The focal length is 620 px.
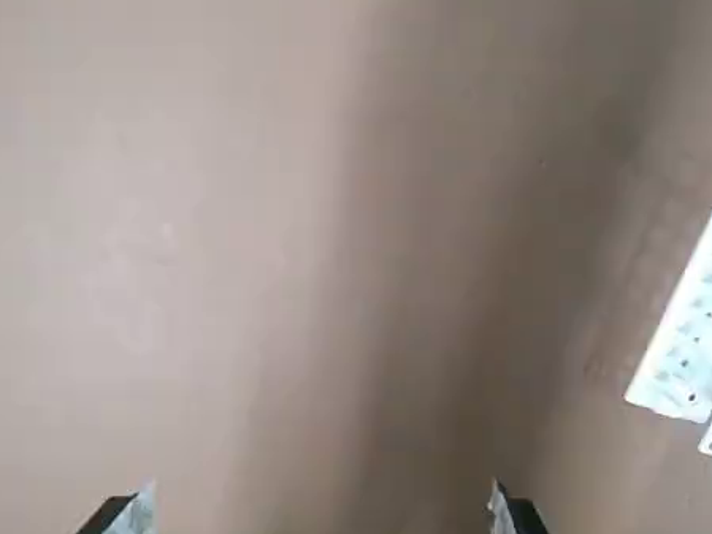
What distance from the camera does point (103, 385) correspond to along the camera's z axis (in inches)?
23.35

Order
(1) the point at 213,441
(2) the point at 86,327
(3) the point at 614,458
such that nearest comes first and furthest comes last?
1. (2) the point at 86,327
2. (1) the point at 213,441
3. (3) the point at 614,458

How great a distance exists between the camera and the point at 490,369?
2.077ft

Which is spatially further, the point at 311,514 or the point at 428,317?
the point at 311,514

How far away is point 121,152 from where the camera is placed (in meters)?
0.545

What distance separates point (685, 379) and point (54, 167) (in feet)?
2.187

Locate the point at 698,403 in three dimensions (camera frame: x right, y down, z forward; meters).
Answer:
(0.380, 0.151, 0.668)

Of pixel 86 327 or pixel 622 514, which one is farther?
pixel 622 514

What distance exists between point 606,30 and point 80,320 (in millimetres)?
552

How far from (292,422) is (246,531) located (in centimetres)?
14.1

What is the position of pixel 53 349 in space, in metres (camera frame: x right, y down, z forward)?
(-0.288, 0.079, 0.579)

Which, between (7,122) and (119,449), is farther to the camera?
(119,449)

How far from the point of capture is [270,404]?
2.022 ft

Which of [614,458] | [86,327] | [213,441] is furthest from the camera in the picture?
[614,458]

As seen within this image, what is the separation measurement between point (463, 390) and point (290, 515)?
0.231 m

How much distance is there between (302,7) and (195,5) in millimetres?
88

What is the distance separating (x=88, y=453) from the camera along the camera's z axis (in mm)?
608

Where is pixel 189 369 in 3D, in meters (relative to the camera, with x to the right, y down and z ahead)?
(-0.163, 0.102, 0.599)

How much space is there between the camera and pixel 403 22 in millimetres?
545

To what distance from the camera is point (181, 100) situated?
0.540m

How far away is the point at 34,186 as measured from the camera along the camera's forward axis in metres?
0.544

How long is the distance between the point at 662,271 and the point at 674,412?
16.7cm

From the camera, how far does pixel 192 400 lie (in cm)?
60.6
